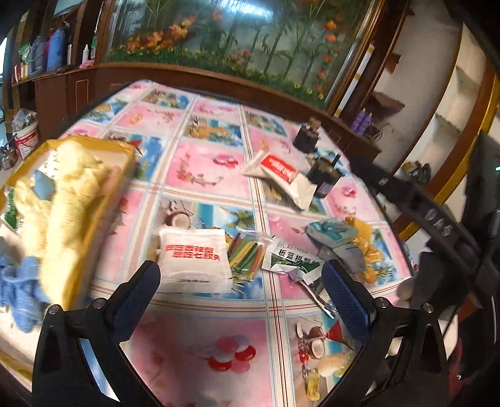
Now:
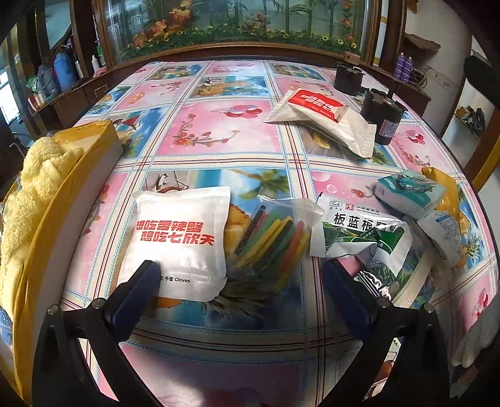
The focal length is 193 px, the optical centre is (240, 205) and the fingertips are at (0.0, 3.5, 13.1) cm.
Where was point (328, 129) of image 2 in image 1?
[283, 188]
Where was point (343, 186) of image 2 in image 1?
[287, 225]
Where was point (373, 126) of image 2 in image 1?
[313, 187]
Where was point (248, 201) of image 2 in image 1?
[231, 228]
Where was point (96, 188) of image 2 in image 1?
[119, 199]
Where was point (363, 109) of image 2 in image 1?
[310, 173]
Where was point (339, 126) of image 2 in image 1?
[290, 186]
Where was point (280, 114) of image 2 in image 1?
[253, 171]
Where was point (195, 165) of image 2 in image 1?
[195, 199]
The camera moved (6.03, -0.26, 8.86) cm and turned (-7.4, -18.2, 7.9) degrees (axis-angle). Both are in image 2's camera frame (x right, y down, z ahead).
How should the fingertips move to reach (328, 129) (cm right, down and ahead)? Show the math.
Match in image 1: (283, 188)
Lens distortion: too large to triangulate
Estimated depth: about 16.9 cm
Right of the camera: about 8.9 cm
Down from the camera: about -7.6 cm
Offset = (right, down, depth) - fingertips = (8.9, -7.6, 16.9) - (0.0, 3.5, 13.1) = (8.9, -11.1, 3.8) cm
If I closed now, would that point be between the fingertips? no
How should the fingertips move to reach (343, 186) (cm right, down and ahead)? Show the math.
Match in image 1: (287, 225)
Lens distortion: too large to triangulate
Estimated depth: about 15.4 cm
Right of the camera: about 9.2 cm
Down from the camera: about -1.7 cm
Offset = (right, down, depth) - fingertips = (9.2, -1.7, 15.4) - (0.0, 3.5, 13.1) = (9.2, -5.2, 2.3) cm
If I closed now, would that point be between the fingertips? no
